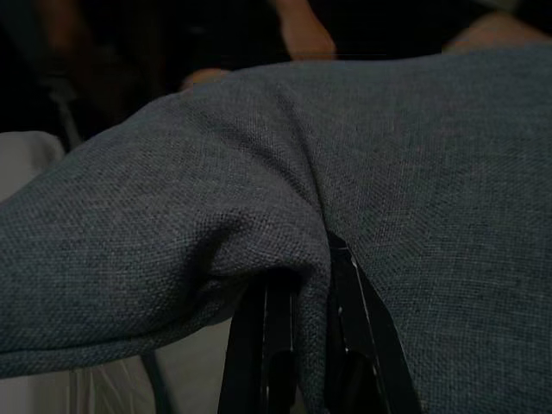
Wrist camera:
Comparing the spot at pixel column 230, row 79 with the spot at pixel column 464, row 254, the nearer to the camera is the spot at pixel column 464, row 254.
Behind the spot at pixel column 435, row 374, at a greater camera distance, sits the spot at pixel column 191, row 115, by 3.6 cm.
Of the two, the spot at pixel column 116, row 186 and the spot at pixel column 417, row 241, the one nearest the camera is the spot at pixel column 116, row 186.
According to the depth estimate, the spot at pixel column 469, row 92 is 13.0 cm from the camera.
